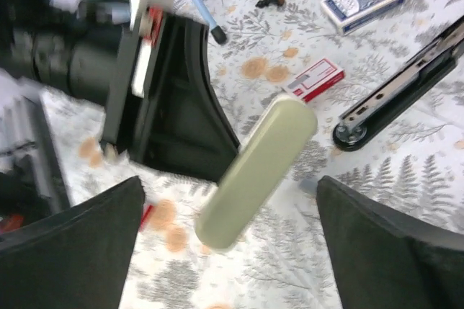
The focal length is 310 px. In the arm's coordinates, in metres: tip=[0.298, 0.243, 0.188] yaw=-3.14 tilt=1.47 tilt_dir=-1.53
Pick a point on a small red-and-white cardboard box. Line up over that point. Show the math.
Small red-and-white cardboard box: at (323, 73)
Where the gripper would land: (259, 215)
Gap right in the image ≈ 0.055 m
Gap up in the image ≈ 0.211 m
Image right, in the arm's axes = (cos(yaw), sin(yaw)) = (cos(-3.14), sin(-3.14)) = (-1.000, -0.002)
Image up, in the arm's axes = (-sin(yaw), cos(yaw)) = (0.002, -1.000)
Move = gap right × image right + gap up × image up = 0.055 × (-1.000, -0.002) + 0.211 × (0.002, -1.000) = (-0.055, -0.211) m
Goal = tip + move = (0.298, 0.243) + (-0.055, -0.211) = (0.243, 0.032) m
Length of the move = √((-0.055)² + (-0.211)²) = 0.218 m
Lined up to begin with (within 0.02 m)? 0.218 ≥ 0.02, so no
